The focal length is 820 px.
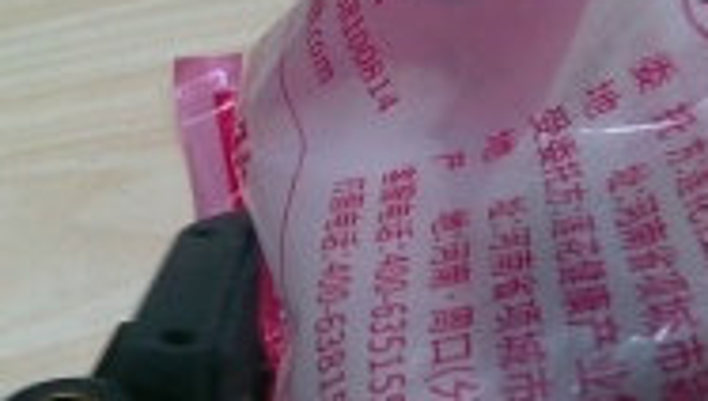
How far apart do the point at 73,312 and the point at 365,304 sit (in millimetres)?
92

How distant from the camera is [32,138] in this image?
0.627 feet

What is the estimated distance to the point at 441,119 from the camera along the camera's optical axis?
10.1cm

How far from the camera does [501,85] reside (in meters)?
0.099

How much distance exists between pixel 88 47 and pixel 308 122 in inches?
4.49

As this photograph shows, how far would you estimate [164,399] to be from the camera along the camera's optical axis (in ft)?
0.261

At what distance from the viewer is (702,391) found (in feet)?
0.232

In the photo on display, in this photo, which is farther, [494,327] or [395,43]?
[395,43]

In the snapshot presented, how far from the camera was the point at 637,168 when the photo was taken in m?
0.083

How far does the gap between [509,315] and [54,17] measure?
174 mm

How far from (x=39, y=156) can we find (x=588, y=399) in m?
0.149

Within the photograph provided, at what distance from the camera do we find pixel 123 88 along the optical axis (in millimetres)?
197

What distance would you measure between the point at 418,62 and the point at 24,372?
100 millimetres

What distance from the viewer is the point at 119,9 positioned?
0.703 feet

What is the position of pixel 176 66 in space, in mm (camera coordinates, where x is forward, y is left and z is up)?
(196, 42, 31)

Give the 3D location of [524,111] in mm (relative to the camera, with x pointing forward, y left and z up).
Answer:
(95, -19, 10)

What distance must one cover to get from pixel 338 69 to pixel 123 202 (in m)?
0.079

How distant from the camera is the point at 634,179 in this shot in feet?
0.269

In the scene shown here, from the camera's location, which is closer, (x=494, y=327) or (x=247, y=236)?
(x=494, y=327)

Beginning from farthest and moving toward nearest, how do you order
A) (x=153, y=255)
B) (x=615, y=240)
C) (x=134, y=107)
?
(x=134, y=107), (x=153, y=255), (x=615, y=240)

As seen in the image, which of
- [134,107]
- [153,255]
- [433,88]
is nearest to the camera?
[433,88]

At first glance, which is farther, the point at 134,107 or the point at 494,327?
the point at 134,107

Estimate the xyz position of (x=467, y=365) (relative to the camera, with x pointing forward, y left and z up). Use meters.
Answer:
(0.080, -0.011, -0.016)
